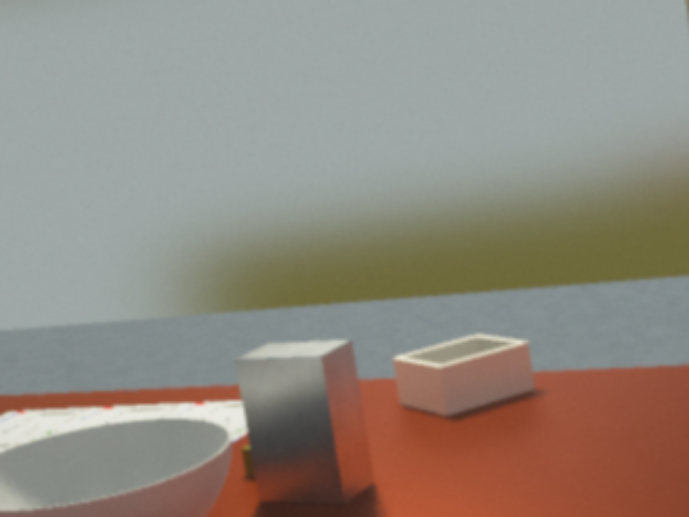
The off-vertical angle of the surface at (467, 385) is 0 deg.
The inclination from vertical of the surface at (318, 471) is 0 deg.
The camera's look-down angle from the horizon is 7 deg.
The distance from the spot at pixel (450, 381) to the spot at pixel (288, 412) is 19.2 cm.
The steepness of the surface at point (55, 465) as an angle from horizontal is 66 deg.
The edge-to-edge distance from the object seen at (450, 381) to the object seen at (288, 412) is 14.2 cm.
